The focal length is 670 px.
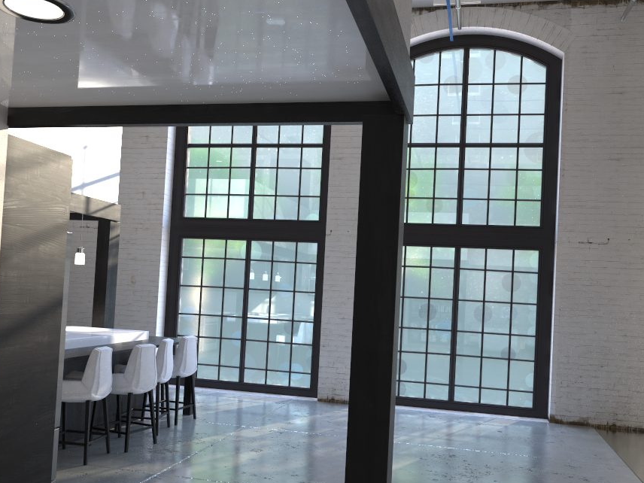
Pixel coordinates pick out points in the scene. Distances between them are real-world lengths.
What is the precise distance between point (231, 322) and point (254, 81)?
7.55m

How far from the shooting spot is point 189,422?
7207 mm

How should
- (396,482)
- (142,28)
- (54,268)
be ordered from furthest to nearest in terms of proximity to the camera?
(396,482) → (54,268) → (142,28)

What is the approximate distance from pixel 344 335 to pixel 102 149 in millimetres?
3931

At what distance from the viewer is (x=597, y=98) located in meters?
8.58

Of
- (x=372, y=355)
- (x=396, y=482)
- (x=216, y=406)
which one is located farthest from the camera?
(x=216, y=406)

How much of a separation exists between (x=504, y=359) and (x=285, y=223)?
3.58 m

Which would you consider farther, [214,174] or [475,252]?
[214,174]

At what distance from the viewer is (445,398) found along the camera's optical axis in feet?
29.5

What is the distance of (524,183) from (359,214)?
6.98 metres

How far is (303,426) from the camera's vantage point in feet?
24.1

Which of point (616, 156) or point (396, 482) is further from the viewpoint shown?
point (616, 156)

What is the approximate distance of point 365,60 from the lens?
2241 mm

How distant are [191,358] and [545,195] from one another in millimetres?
5035

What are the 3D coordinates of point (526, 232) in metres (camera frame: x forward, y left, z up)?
(8.88, -2.71, 0.11)

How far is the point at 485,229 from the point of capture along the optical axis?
9007mm

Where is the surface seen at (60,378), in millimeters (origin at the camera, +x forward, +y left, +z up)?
(3670, 1455, -760)

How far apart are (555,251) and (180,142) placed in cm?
561

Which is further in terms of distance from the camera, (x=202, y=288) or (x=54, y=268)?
(x=202, y=288)

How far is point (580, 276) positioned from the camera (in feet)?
27.7

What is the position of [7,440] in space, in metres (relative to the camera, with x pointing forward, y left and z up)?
(3.24, 1.55, -0.98)

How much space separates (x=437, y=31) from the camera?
30.0 feet

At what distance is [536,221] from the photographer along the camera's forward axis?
8.92 metres
